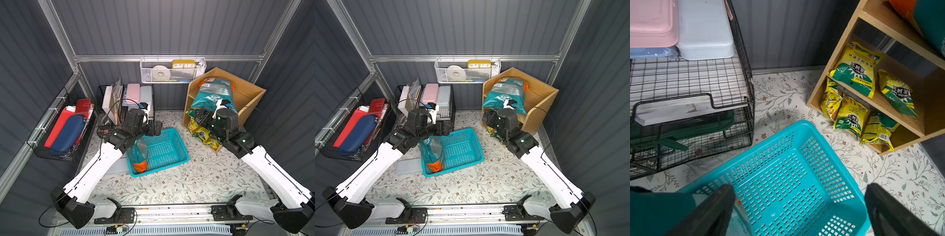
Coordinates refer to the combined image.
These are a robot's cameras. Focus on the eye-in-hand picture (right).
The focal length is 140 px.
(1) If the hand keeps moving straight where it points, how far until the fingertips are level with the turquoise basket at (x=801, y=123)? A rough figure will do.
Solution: about 10 in
